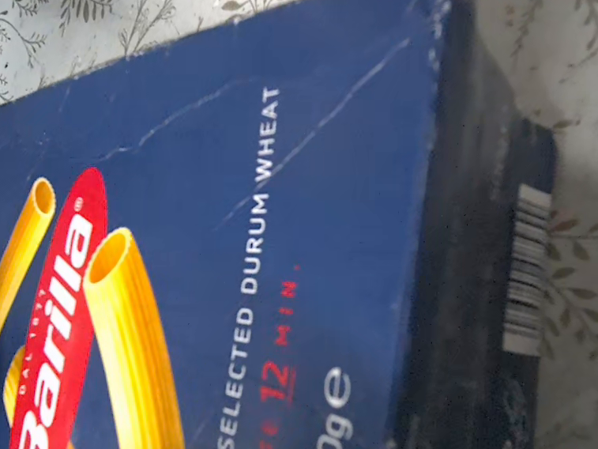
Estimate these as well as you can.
Q1. Estimate the distance from the camera to pixel (x=28, y=273). Tell me briefly.
A1. Close to 145 mm.

Q2. Estimate the distance from the camera to pixel (x=99, y=47). Tell me briefly.
A2. Close to 291 mm.

Q3. Estimate the distance from the camera to pixel (x=229, y=17). Tell me briefly.
A3. Close to 228 mm.

Q4. Estimate the distance from the camera to pixel (x=267, y=160). Tell me briefly.
A4. Close to 97 mm.

Q5. Estimate the distance from the camera to pixel (x=39, y=144). Tell me briefly.
A5. Close to 158 mm.

Q6. Estimate the distance from the camera to pixel (x=436, y=345). Tell me briefly.
A6. Close to 79 mm.

Q7. Give me the range from the camera to pixel (x=191, y=146). Tell me briefly.
A7. Approximately 112 mm.

Q8. In three-dimensional space, how far apart are pixel (x=99, y=47) and pixel (x=229, y=17)? Tell me briefly.
A8. Estimated: 101 mm.

